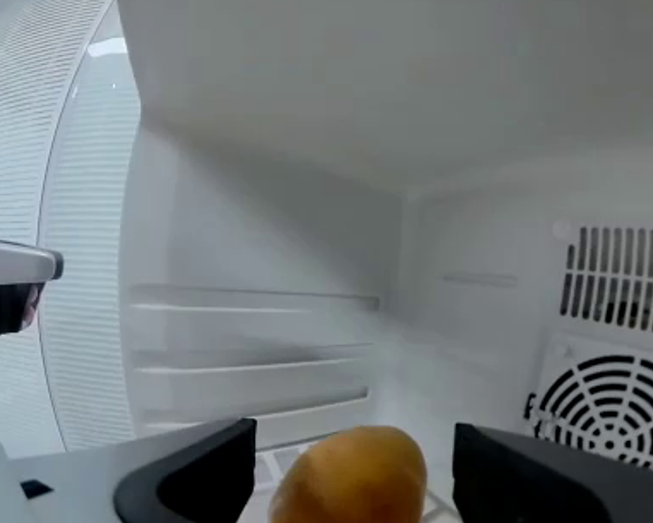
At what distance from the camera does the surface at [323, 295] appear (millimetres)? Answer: That's 188 millimetres.
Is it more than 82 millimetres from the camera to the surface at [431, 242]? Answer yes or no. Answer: yes
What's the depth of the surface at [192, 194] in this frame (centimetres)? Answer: 15.0 centimetres.
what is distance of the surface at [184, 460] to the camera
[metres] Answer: The depth is 0.047 metres.
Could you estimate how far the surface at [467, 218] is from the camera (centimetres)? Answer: Looks like 16.5 centimetres.
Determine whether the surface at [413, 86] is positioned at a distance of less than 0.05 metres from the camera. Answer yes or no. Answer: no
